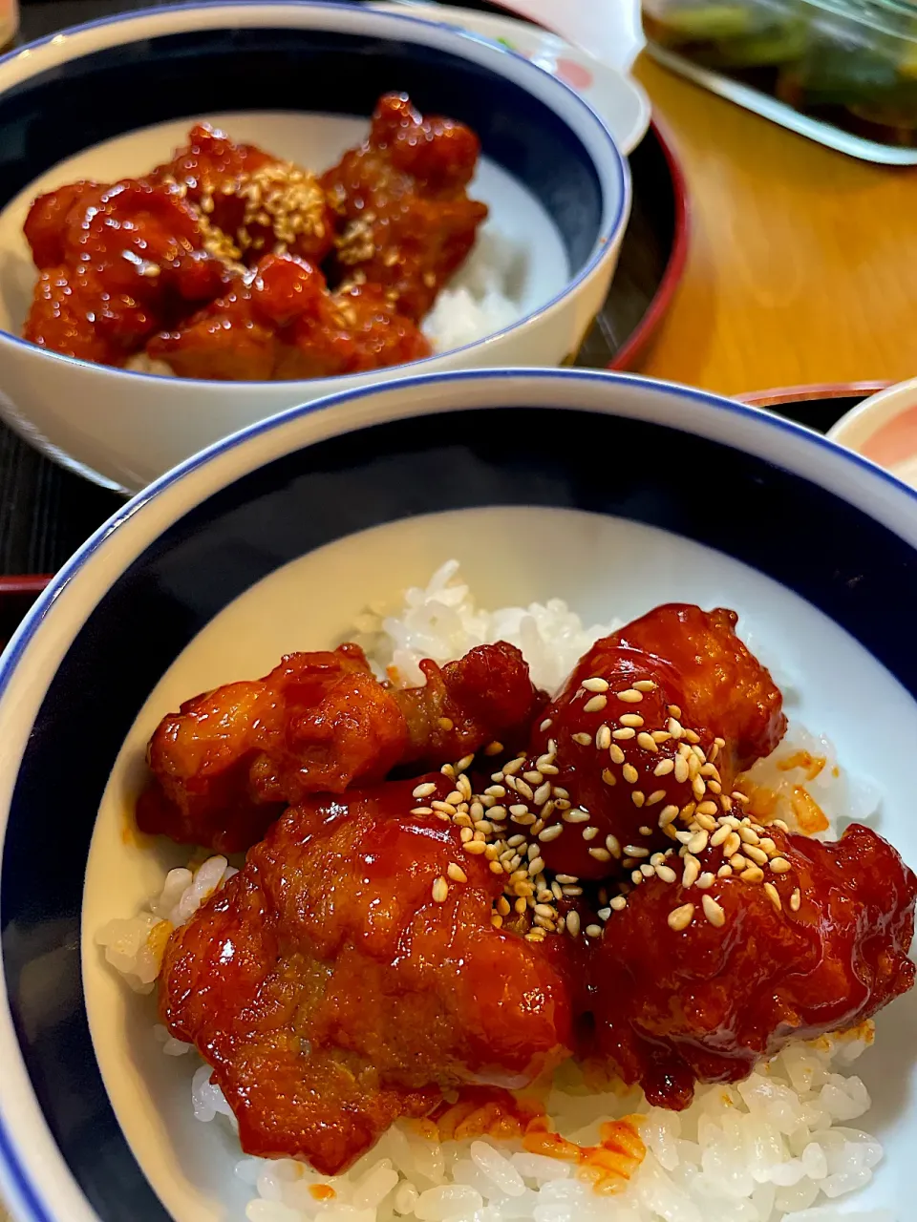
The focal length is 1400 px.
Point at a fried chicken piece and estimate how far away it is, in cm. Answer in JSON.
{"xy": [358, 978], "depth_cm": 19.3}
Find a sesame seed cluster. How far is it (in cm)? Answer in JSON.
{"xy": [555, 815], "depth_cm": 21.0}
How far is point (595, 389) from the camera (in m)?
0.241
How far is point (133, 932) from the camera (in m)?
0.204
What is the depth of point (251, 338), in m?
0.288
